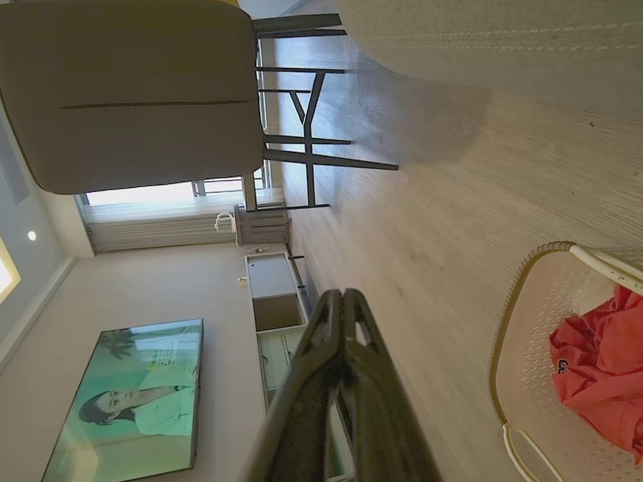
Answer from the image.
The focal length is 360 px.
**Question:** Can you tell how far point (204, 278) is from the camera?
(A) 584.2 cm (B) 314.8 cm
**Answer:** (B)

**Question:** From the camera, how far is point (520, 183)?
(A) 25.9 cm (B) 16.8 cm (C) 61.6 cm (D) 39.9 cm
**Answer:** (C)

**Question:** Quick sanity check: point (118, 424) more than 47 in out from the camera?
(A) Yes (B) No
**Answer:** (A)

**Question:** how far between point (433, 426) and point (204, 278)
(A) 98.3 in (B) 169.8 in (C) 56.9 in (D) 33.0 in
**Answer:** (A)

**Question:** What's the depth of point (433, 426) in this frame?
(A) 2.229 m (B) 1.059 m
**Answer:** (B)

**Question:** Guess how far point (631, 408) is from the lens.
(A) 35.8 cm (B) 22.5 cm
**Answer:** (A)

